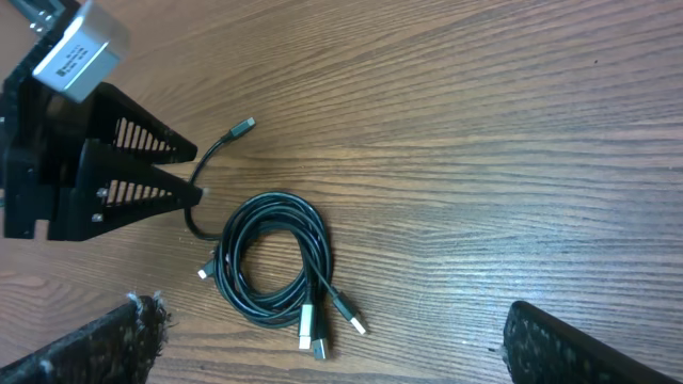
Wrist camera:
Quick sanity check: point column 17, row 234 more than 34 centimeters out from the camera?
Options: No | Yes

No

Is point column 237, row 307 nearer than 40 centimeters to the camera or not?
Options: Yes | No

Yes

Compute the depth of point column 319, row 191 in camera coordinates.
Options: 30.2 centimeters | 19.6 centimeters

30.2 centimeters

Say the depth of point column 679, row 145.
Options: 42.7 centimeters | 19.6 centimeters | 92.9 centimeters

19.6 centimeters

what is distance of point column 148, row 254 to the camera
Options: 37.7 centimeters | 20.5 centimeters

37.7 centimeters

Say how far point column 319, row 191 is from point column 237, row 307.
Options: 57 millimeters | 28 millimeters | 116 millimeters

116 millimeters

